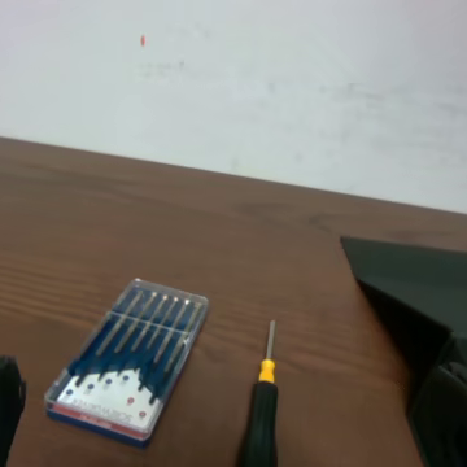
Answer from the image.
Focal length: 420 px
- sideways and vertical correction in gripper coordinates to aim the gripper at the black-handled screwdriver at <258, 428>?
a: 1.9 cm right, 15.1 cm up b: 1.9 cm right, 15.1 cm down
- b
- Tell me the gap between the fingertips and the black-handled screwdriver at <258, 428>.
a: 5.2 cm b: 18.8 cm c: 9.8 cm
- b
